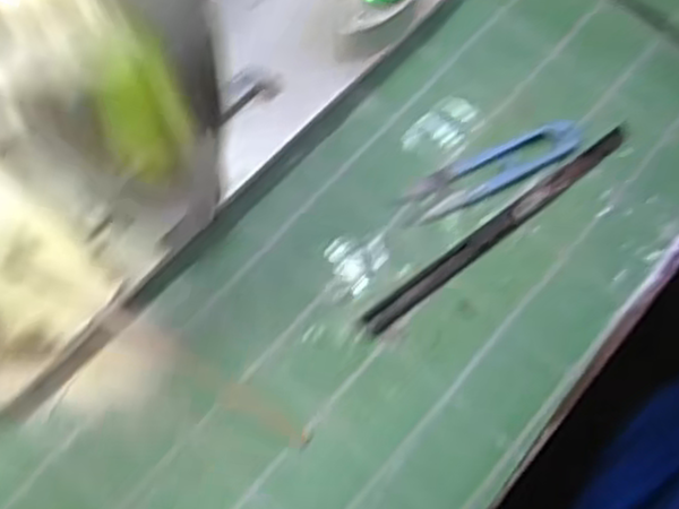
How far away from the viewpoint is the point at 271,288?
42.6cm

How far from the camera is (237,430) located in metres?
0.393

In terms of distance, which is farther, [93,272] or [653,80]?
[653,80]

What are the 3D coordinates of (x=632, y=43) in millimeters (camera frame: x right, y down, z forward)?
(163, -117, 491)

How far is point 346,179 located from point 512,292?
10.3 cm

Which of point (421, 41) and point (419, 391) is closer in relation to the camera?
point (419, 391)

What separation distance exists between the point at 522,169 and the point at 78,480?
26.9 centimetres

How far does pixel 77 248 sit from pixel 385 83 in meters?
0.189

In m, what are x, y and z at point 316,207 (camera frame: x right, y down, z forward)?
(-0.012, -0.024, 0.447)

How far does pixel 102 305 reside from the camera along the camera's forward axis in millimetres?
391

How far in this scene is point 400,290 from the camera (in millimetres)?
432

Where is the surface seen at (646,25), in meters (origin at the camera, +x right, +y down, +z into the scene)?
(0.171, -0.127, 0.491)

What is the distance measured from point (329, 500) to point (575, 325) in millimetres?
149

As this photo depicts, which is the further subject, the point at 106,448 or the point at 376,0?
the point at 376,0

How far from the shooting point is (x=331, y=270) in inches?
17.08

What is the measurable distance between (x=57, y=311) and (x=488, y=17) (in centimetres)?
28.5

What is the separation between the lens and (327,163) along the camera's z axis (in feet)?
1.502

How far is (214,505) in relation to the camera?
385mm

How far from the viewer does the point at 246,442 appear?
0.393 metres

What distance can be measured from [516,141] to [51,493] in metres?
0.291

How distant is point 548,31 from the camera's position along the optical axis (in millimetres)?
495
